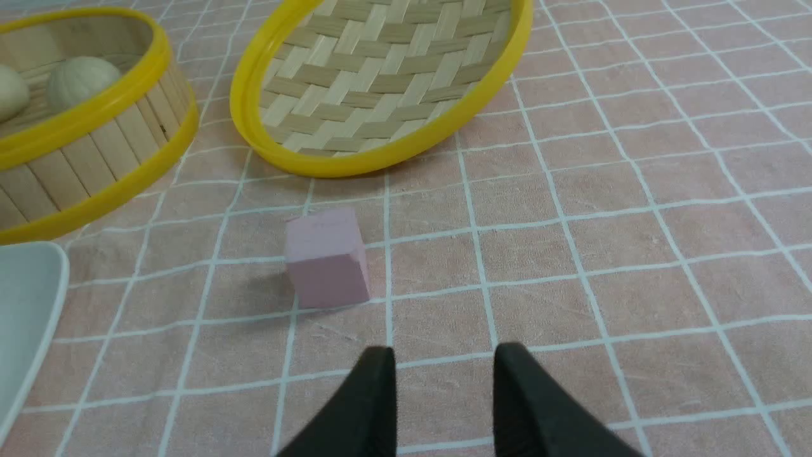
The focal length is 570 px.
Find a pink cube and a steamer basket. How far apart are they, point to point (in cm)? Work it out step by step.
Pink cube: at (325, 254), depth ≈ 26.8 cm
Steamer basket: at (368, 75), depth ≈ 42.6 cm
Gap in the image plane ≈ 12.9 cm
Depth gap = 42.6 - 26.8 = 15.8 cm
Straight-line distance = √(gap in the image plane² + depth gap²) = √(12.9² + 15.8²) = 20.4 cm
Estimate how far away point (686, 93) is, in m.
0.390
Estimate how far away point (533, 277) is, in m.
0.287
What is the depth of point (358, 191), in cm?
35.4
